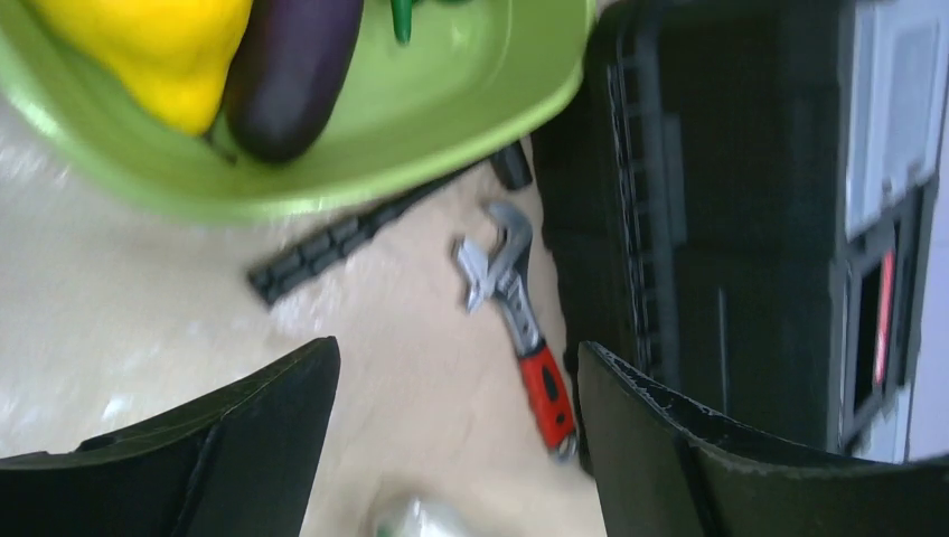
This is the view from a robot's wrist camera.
<question>What's the lateral misalignment of the lime-green tray near (445,95) relative to the jaws?</question>
<answer>Estimate: 1.6 centimetres left.</answer>
<question>If you want to line up with the yellow pear near (162,41), is it a left or a right move?</question>
<answer>For the yellow pear near (162,41), it's left.</answer>
<question>Please report the left/right offset of the purple eggplant near (298,45) from the gripper.</question>
<answer>Roughly 7.9 centimetres left.</answer>
